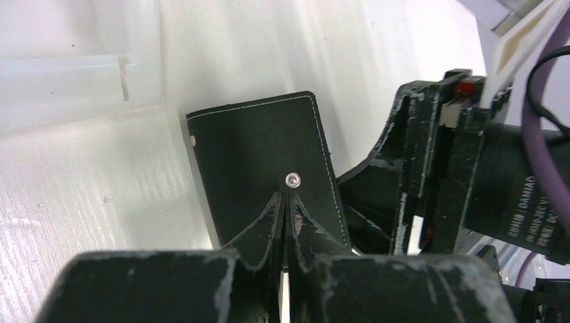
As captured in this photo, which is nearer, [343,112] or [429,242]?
[429,242]

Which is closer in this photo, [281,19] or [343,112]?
[281,19]

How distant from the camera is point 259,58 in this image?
0.214m

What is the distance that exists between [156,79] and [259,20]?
0.115 meters

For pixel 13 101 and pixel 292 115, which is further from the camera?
pixel 292 115

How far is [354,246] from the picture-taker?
17.6 cm

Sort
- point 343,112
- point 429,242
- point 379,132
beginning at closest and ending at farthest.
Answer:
point 429,242, point 343,112, point 379,132

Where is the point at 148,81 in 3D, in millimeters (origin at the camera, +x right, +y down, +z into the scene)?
(-64, -37, 130)

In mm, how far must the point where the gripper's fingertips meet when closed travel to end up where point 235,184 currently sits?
37

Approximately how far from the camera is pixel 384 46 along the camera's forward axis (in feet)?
1.003

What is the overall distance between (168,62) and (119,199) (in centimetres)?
8.5

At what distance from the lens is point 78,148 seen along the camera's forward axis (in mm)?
146

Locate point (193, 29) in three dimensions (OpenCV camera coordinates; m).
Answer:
(-0.062, -0.086, 0.187)

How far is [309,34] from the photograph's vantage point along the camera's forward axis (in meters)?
0.245

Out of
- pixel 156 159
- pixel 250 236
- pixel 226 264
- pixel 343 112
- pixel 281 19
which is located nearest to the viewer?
pixel 226 264

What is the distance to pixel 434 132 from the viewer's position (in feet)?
0.396

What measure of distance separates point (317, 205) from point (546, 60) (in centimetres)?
12.6

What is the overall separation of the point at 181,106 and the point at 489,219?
0.175 meters

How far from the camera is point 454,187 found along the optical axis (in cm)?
12.6

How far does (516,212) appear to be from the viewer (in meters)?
0.122

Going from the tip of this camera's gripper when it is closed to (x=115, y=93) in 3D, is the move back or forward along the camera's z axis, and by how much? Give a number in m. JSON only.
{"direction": "back", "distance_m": 0.022}

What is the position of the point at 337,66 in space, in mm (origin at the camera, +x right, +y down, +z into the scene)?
(43, -87, 262)

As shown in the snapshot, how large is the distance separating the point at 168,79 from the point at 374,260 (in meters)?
0.176

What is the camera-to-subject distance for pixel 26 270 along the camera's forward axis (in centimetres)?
13.2

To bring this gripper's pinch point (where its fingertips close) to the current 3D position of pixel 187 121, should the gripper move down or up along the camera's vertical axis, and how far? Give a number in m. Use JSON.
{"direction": "up", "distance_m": 0.043}

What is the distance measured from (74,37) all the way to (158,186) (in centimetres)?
8.8

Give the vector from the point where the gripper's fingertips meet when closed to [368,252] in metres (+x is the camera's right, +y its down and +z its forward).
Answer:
(0.048, 0.034, 0.019)
